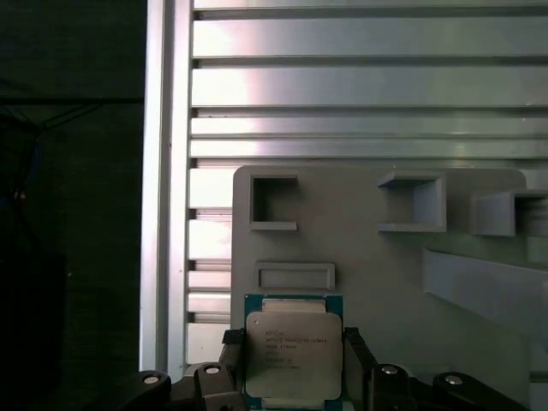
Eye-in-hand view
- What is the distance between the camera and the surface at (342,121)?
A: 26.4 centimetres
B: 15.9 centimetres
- A
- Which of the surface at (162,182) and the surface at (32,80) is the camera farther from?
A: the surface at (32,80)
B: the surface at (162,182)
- A
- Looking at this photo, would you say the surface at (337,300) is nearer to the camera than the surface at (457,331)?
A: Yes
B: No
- A
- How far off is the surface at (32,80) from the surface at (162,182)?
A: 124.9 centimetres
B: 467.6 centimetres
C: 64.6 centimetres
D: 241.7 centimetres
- A
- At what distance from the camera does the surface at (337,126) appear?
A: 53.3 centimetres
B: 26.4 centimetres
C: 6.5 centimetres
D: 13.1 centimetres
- B
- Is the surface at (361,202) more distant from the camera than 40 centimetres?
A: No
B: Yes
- A
